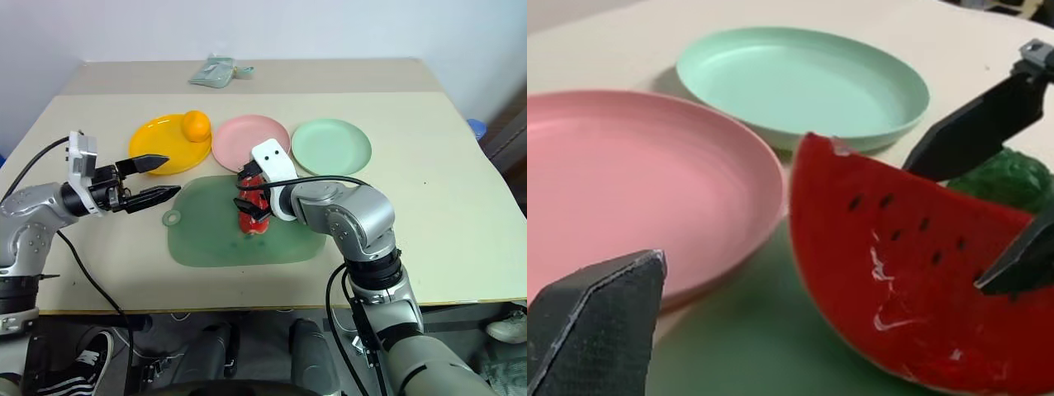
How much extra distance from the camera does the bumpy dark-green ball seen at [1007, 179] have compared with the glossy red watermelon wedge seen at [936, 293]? About 2.8 inches.
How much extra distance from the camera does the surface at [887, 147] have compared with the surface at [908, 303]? About 7.2 inches.
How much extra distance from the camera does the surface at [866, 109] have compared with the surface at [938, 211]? About 9.3 inches.
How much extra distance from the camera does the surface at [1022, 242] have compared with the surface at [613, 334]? About 4.3 inches.
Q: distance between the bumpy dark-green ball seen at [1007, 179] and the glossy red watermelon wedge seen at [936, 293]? Just about 3.9 inches.
